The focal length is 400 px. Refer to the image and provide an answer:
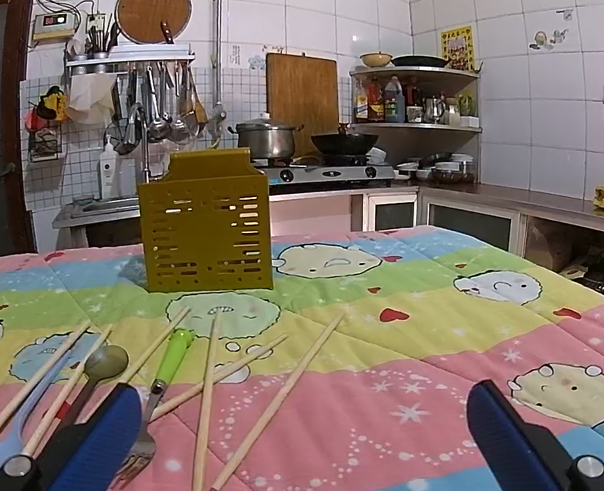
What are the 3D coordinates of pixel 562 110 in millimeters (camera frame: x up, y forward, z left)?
(686, 1566, -1284)

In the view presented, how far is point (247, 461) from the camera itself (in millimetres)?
184

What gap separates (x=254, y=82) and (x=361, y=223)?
2.985 feet

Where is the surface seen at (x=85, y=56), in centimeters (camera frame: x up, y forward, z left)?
(82.7, 138.1, 92.7)

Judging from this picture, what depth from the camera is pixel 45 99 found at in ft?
4.094

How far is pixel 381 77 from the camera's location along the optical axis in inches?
83.38

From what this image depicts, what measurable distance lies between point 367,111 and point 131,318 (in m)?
2.059

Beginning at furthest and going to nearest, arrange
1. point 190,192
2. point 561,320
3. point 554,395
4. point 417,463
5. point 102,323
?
point 190,192 > point 102,323 > point 561,320 > point 554,395 > point 417,463

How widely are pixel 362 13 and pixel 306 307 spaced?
7.594 feet

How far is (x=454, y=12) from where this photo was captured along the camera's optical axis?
1.989 meters

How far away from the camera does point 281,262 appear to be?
0.547 metres

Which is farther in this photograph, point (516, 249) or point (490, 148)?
point (490, 148)

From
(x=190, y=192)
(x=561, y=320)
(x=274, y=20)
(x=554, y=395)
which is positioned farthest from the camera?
(x=274, y=20)

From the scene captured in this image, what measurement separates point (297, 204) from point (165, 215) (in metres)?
1.117

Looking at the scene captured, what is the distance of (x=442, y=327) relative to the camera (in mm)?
320

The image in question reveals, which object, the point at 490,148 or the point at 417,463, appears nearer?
the point at 417,463

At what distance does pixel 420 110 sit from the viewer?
204.5 cm

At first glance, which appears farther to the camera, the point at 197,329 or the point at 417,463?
the point at 197,329

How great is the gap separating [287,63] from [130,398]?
209.1 cm

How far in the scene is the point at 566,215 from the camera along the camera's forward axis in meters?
1.160

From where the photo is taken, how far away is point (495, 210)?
1421 mm

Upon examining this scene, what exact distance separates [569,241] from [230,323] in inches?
62.53

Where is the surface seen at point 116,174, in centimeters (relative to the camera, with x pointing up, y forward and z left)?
(32.0, 159.7, 81.9)
